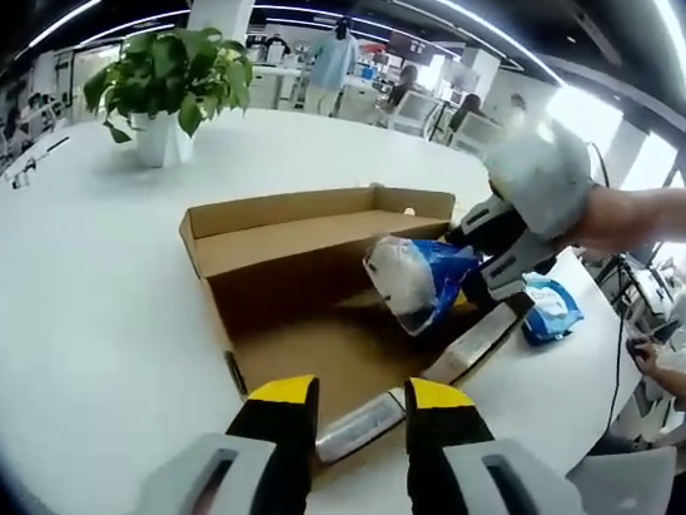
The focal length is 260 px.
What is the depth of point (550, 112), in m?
3.32
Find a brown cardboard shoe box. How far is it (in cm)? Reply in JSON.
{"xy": [298, 310], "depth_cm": 26.0}
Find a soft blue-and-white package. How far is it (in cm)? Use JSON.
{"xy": [416, 275], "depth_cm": 21.1}
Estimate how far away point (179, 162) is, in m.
0.43
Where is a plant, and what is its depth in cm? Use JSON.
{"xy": [190, 74], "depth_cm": 29.7}
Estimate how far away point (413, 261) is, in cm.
21.5
